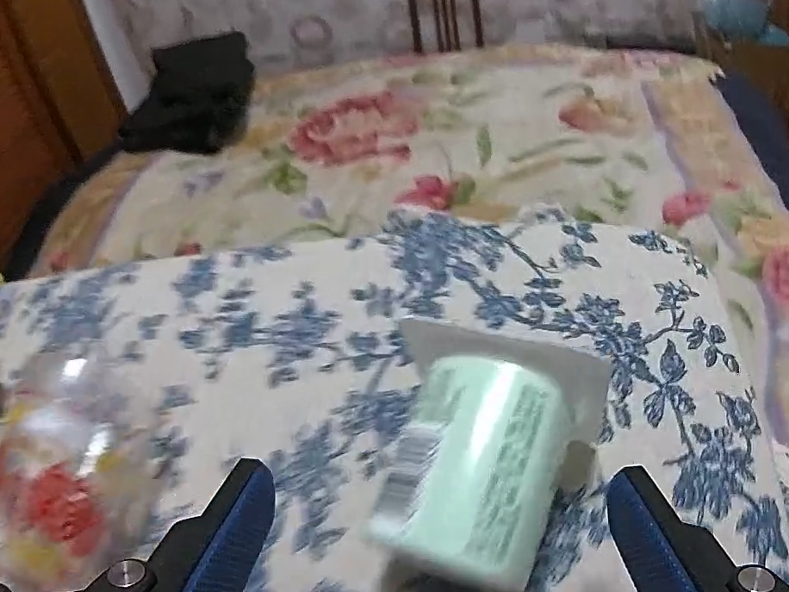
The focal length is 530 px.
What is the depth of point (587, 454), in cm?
17.2
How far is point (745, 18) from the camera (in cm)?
120.6
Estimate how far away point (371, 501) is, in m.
0.173
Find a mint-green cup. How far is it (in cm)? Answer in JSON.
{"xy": [473, 463], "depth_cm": 12.7}
